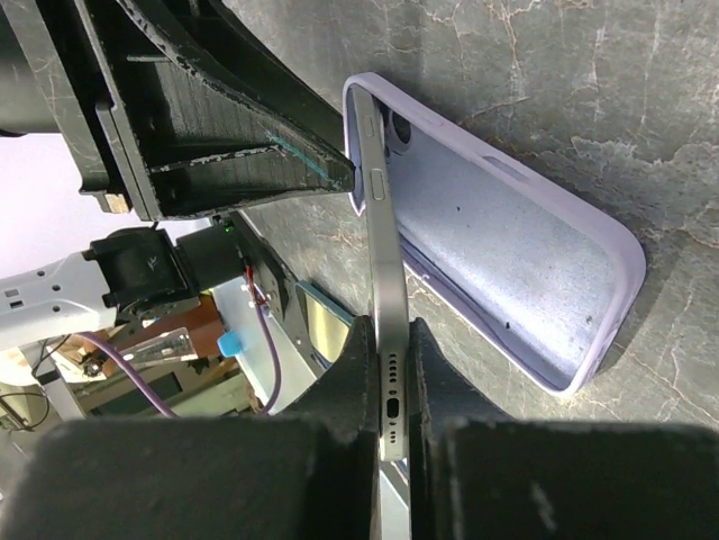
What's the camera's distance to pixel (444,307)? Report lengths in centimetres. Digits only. 24.2
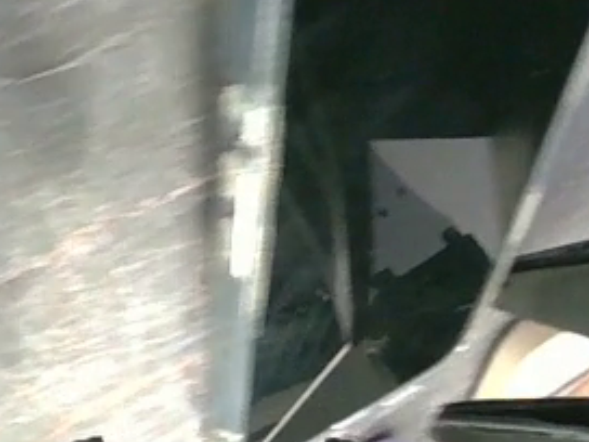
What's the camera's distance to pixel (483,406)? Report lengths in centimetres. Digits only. 21.1
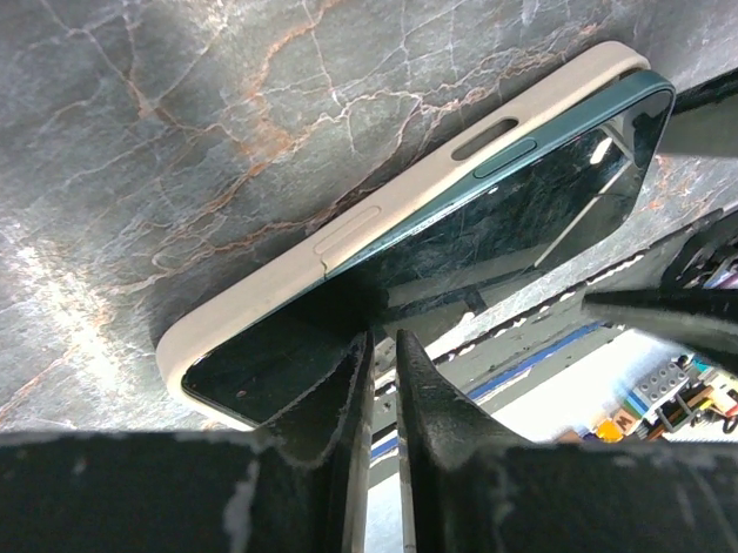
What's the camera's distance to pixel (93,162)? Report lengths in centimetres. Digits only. 8.6
